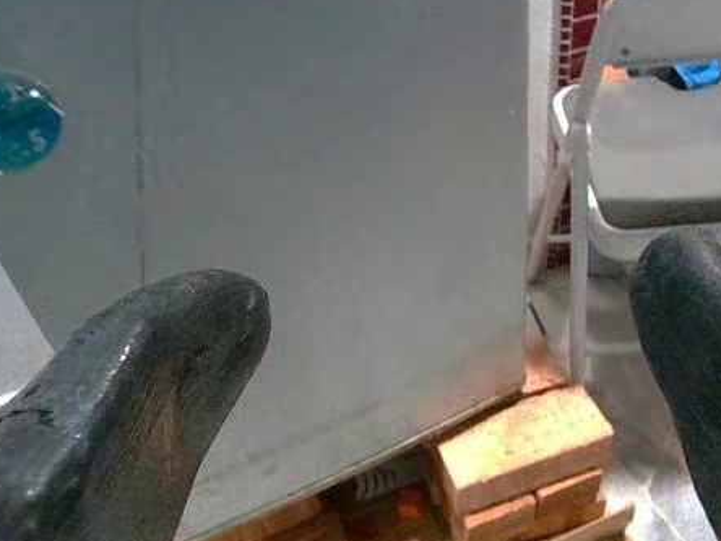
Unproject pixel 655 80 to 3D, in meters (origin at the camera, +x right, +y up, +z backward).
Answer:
(0.442, 0.285, -0.959)

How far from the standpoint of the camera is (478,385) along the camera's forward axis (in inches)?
30.10

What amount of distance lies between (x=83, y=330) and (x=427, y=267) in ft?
1.813

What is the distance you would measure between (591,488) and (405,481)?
264mm

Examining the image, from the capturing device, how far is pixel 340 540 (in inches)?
33.33

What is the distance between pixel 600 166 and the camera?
82.5 centimetres

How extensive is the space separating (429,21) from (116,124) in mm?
236

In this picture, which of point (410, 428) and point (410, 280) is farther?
point (410, 428)

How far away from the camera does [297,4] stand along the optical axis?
1.445ft

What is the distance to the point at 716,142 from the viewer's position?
32.79 inches

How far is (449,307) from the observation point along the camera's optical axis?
0.671m

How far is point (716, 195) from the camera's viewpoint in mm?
756

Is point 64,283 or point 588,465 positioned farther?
point 588,465

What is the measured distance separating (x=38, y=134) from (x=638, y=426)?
2.929 feet

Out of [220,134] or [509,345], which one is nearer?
[220,134]

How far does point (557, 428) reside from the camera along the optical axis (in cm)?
78.4

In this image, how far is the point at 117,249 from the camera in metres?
0.486

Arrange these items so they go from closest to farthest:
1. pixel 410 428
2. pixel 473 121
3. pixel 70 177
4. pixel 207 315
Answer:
pixel 207 315, pixel 70 177, pixel 473 121, pixel 410 428

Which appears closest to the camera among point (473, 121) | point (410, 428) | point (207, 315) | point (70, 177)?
point (207, 315)

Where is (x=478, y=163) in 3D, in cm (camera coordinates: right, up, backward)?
(10.5, 9.6, -58.2)

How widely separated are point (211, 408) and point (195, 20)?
38.7 centimetres

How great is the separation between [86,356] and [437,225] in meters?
0.542

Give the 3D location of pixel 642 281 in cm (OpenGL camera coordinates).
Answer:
(4.4, -0.2, -10.0)
